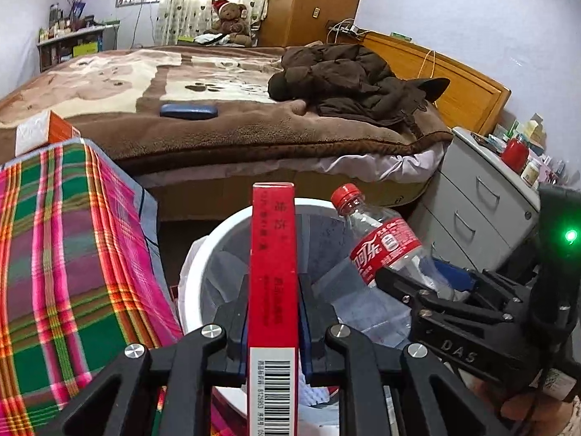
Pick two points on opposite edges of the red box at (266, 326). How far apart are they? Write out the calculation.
True size ≈ 1.7 cm
Endpoints: (246, 326), (298, 326)
Apparent size = 298 - 246 = 52 px
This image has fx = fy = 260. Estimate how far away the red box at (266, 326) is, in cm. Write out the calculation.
Distance = focal length * true size / apparent size = 260 * 1.7 / 52 = 8.5 cm
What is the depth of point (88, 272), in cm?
16.9
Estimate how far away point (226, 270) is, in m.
0.242
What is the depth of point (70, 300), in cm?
14.6
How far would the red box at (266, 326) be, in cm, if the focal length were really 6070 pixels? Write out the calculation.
Distance = focal length * true size / apparent size = 6070 * 1.7 / 52 = 198.4 cm
